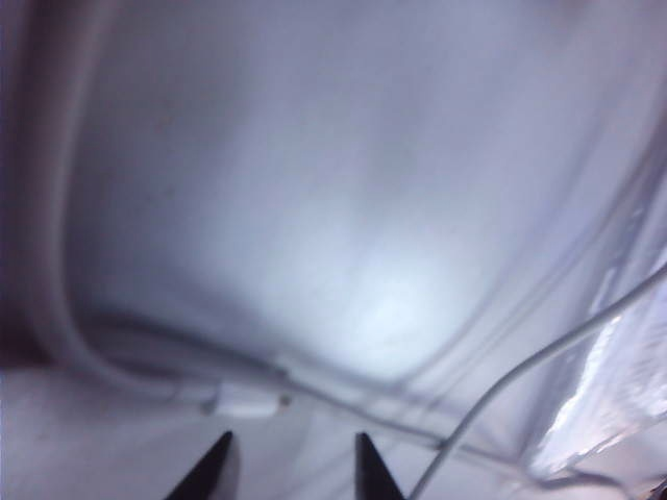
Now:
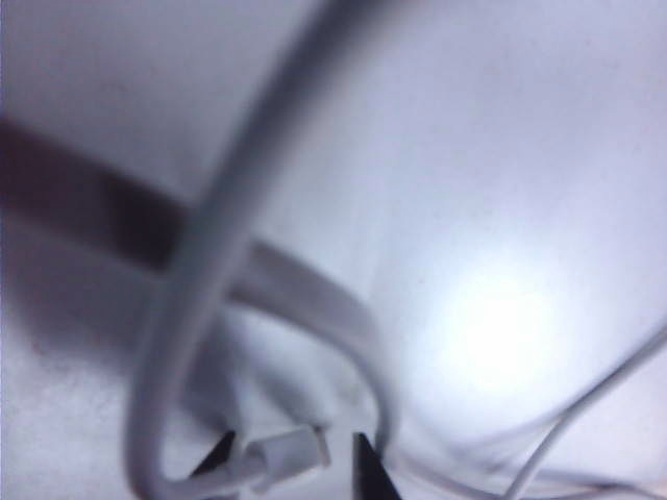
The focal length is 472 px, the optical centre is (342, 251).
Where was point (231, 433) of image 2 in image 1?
on the gripper
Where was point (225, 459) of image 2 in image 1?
on the gripper
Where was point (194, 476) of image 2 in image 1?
on the gripper
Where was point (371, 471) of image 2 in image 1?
on the gripper
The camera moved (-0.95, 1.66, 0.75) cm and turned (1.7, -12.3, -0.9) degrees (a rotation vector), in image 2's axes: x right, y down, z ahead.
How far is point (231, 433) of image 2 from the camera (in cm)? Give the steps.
Match in image 1: it moves with the camera, so can't triangulate
Depth by eye: about 9.1 cm
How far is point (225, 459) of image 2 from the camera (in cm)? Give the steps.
Match in image 1: it moves with the camera, so can't triangulate
Depth by eye: about 8.4 cm
